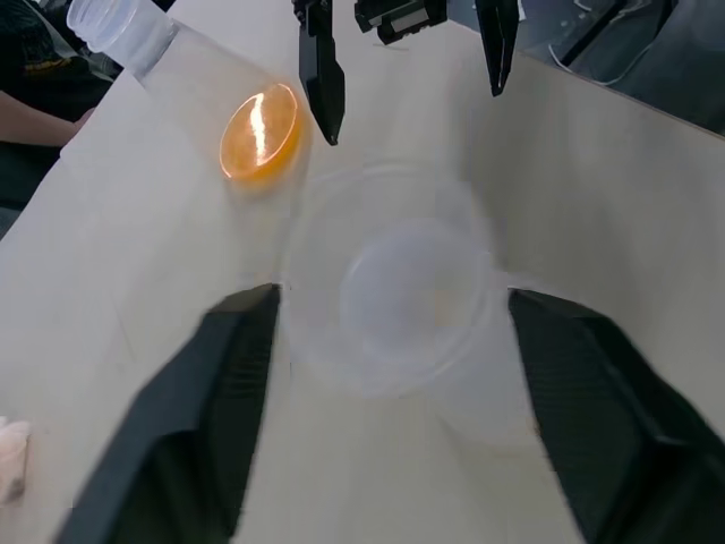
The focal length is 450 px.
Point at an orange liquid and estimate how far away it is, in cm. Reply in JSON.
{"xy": [263, 135], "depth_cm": 42.2}
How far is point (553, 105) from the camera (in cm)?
27.7
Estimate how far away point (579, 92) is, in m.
0.272
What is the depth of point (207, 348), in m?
0.068
